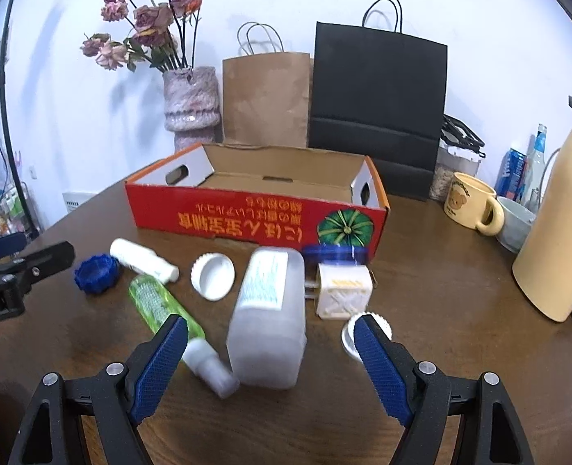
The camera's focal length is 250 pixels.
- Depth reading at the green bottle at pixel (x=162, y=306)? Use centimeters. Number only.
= 16.9
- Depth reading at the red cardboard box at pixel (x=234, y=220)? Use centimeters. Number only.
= 27.7
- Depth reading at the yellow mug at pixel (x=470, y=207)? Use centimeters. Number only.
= 35.6
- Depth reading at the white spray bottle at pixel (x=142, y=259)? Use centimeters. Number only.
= 22.3
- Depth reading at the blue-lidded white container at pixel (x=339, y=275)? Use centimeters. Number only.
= 19.6
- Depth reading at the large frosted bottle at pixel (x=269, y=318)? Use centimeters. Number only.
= 12.8
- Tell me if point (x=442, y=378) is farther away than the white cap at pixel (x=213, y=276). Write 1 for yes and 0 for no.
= 0
